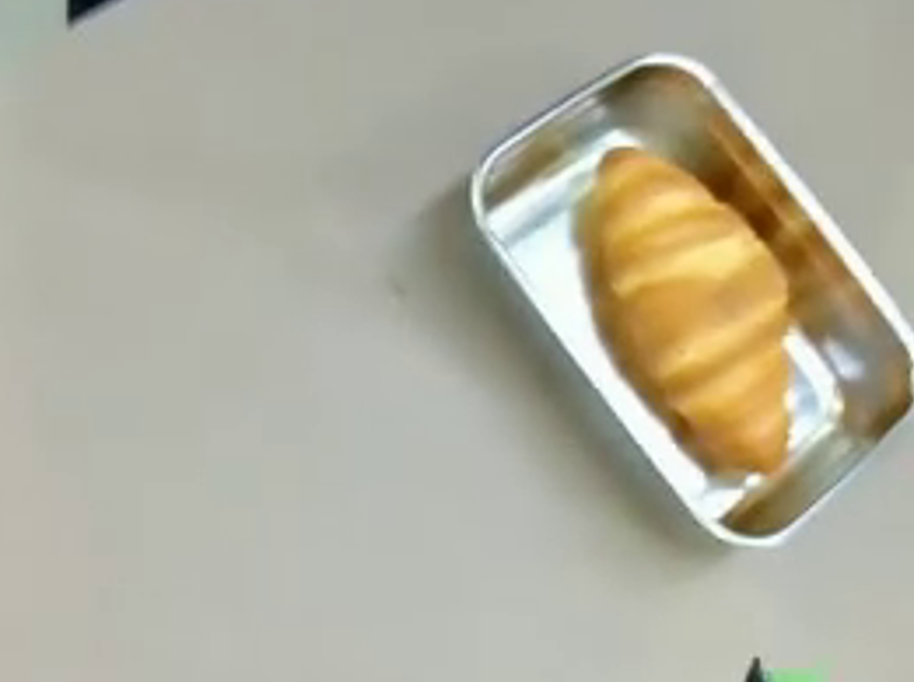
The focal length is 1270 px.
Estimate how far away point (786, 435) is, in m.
0.508
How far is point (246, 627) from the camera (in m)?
0.467
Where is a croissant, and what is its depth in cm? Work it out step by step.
Location: (691, 295)
Edge pixels: (596, 185), (789, 426)
Span in the image = √((789 - 596)² + (426 - 185)²) = 309 px
Actual span ≈ 12.8 cm
Depth = focal length × actual span / span in the image = 1270 × 12.8 / 309 = 52.6 cm
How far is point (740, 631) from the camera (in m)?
0.503
